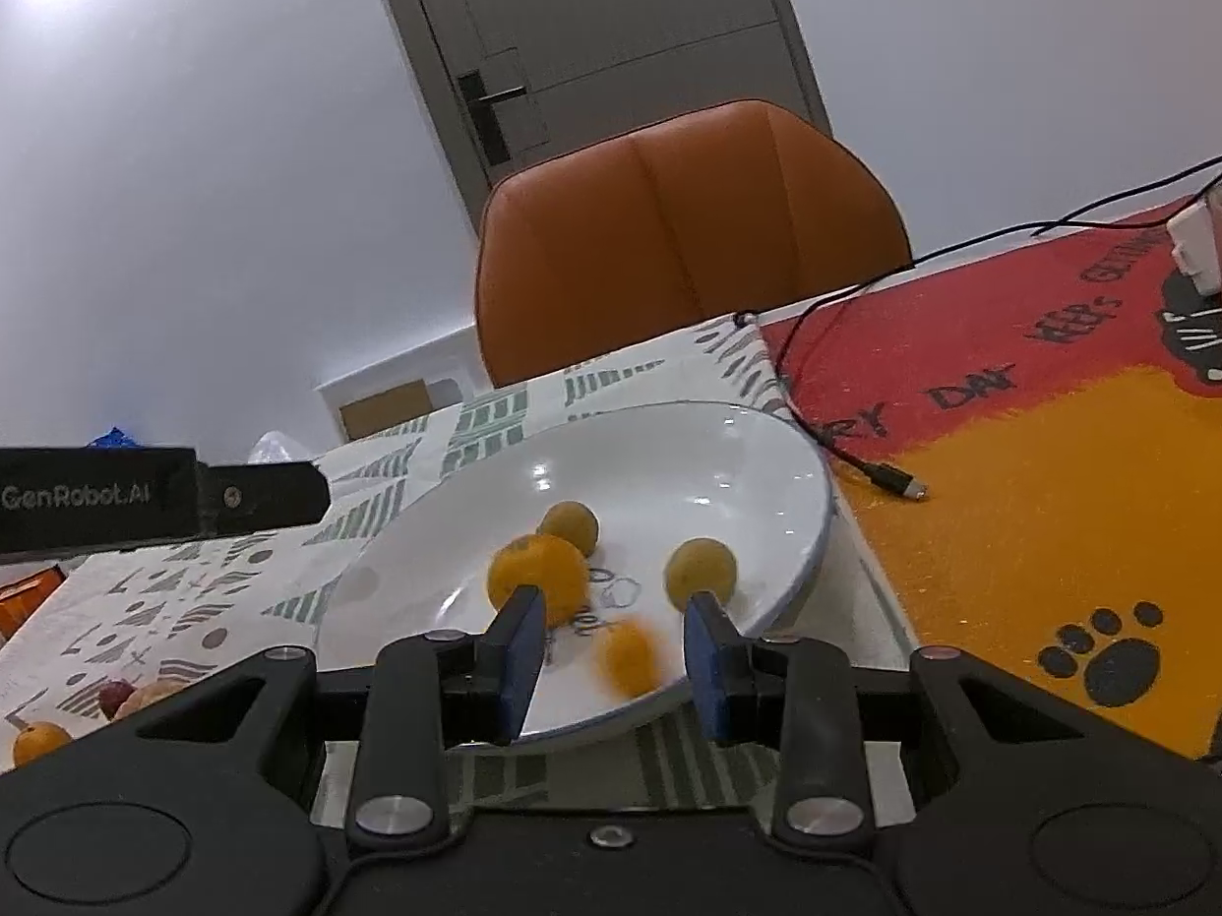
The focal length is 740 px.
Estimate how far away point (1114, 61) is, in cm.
59.9
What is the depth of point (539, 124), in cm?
161.9
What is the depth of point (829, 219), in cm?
76.3
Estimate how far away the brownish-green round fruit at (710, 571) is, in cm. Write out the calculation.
Physical size ~ 2.6 cm
Edge pixels: (664, 579), (736, 567)
Size in the image = sqrt((736 - 664)**2 + (579 - 567)**2) = 73 px
Distance = focal length * physical size / size in the image = 740 * 2.6 / 73 = 26.4 cm
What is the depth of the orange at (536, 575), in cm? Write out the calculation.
Physical size ~ 3.9 cm
Edge pixels: (493, 560), (588, 595)
Size in the image = sqrt((588 - 493)**2 + (595 - 560)**2) = 101 px
Distance = focal length * physical size / size in the image = 740 * 3.9 / 101 = 28.6 cm
